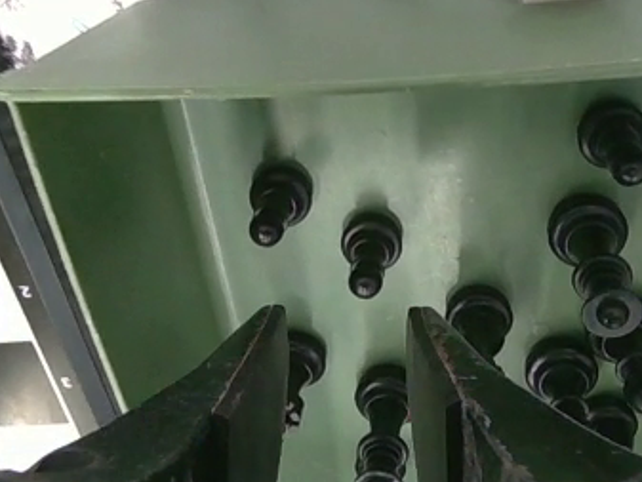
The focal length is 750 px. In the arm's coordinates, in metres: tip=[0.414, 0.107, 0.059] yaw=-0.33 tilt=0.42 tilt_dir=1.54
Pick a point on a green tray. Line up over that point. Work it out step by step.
Green tray: at (496, 16)
Where the gripper would land: (362, 245)
Offset right in the picture ~ 0.026 m
Offset up in the picture ~ 0.061 m
Picture right, in the arm's axes = (cos(yaw), sin(yaw)) = (cos(-0.33), sin(-0.33)) = (0.946, -0.324)
Picture up, in the arm's axes = (-sin(yaw), cos(yaw)) = (0.324, 0.946)
Move = offset right * picture right + offset up * picture up = 0.026 * (0.946, -0.324) + 0.061 * (0.324, 0.946) = (0.044, 0.049) m
Goal = tip + move = (0.414, 0.107) + (0.044, 0.049) = (0.458, 0.156) m
Length of the move = sqrt(0.044**2 + 0.049**2) = 0.066 m
Lined up before the move (within 0.02 m)? 0.066 >= 0.02, so no
